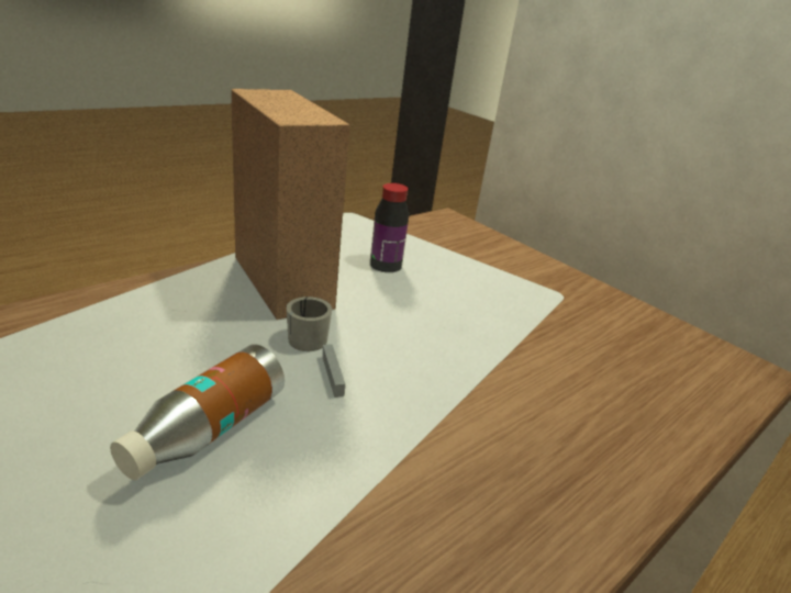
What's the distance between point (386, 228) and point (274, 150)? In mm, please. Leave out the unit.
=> 205
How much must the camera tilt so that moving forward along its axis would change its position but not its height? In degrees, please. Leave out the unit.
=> 29
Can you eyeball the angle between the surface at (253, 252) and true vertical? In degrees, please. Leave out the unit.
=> 0
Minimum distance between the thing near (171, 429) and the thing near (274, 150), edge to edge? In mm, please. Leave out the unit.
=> 103
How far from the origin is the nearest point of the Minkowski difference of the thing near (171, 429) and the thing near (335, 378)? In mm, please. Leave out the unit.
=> 44
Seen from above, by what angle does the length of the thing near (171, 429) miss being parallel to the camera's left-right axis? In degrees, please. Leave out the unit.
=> 58
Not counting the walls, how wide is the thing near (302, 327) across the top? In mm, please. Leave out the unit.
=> 35
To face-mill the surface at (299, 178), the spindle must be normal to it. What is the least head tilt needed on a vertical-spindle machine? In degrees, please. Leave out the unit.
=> 90
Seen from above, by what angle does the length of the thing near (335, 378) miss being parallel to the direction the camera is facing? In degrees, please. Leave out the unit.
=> 20
